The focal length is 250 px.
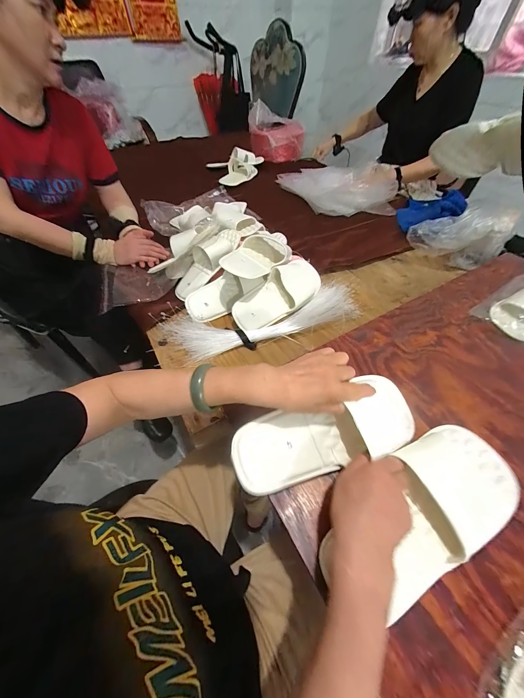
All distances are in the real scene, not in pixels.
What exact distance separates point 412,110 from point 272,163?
0.727 m

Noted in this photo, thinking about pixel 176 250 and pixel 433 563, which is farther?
pixel 176 250

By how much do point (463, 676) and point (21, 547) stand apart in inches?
15.61

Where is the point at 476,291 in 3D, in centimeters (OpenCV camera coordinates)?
(51.0, -13.8, 58.9)

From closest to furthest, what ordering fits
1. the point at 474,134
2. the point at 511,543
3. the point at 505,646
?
the point at 505,646
the point at 511,543
the point at 474,134

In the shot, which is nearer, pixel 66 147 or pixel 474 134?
pixel 474 134

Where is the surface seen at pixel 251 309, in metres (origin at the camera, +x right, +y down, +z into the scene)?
(-0.024, -0.091, 0.569)

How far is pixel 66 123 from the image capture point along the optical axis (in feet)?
2.346

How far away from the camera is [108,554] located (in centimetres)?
21.4

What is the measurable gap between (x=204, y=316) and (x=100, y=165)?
67.6 cm

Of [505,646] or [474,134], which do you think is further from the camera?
[474,134]

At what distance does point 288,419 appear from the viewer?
0.336 metres

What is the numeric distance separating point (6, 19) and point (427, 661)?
1230mm

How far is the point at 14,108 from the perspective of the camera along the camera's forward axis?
1.998ft

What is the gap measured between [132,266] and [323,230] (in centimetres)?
64.3

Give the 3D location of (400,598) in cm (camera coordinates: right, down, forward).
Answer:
(14.3, 25.6, 25.5)

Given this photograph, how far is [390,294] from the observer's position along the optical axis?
2.176ft

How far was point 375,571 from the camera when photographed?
0.691 feet

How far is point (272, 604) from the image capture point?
1.195 ft

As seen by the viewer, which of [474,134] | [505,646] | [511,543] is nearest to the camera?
[505,646]

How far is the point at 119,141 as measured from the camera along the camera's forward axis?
1.666m

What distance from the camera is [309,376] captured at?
29.8 centimetres

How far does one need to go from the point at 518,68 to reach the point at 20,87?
8.653ft
